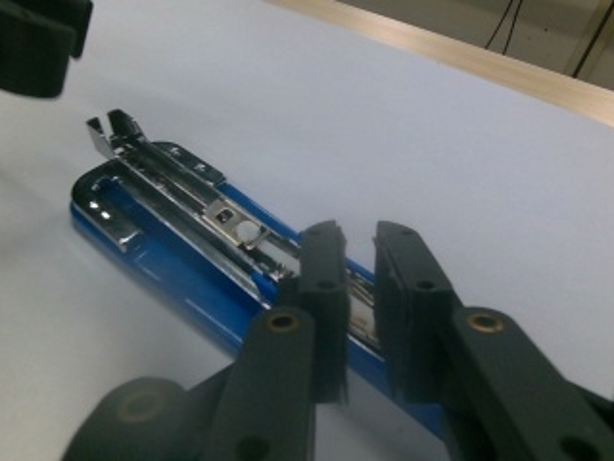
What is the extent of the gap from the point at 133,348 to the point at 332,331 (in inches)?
3.92

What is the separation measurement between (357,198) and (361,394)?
0.310ft

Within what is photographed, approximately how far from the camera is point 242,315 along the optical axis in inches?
5.62

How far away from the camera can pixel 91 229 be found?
0.560 ft

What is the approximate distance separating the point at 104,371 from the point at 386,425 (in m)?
0.094

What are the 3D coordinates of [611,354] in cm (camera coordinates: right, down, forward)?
(11.2, 4.6, 14.9)

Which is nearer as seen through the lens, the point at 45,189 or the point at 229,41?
the point at 45,189

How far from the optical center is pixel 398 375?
0.254 ft

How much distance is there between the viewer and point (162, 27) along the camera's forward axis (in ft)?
1.063

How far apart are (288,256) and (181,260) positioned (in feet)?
0.150

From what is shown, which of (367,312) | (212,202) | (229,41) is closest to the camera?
(367,312)

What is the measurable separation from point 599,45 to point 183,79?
4.217 feet

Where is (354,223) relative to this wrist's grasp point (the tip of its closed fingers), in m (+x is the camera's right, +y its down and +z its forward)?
(0.009, -0.009, 0.077)

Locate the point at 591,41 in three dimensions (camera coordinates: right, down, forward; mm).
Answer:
(784, -521, 1114)

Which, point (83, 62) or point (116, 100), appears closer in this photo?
point (116, 100)

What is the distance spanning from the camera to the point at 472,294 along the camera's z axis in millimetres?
165

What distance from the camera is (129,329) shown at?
150 millimetres

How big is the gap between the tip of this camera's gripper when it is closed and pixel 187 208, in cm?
6.8

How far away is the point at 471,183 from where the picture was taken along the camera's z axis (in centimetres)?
21.1

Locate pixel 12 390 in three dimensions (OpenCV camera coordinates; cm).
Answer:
(-9.4, 5.1, 13.5)

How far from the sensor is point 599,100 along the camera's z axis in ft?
1.025

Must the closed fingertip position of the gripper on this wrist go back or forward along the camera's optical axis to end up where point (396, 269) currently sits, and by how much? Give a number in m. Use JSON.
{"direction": "back", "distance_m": 0.032}

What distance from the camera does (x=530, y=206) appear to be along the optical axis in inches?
7.93

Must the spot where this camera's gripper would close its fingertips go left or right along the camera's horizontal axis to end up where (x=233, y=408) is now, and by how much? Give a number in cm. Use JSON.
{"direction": "left", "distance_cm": 2.1}

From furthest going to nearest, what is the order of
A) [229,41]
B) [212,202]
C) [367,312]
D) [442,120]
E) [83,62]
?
1. [229,41]
2. [83,62]
3. [442,120]
4. [212,202]
5. [367,312]

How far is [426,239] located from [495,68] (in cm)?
23.7

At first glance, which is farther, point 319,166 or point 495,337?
point 319,166
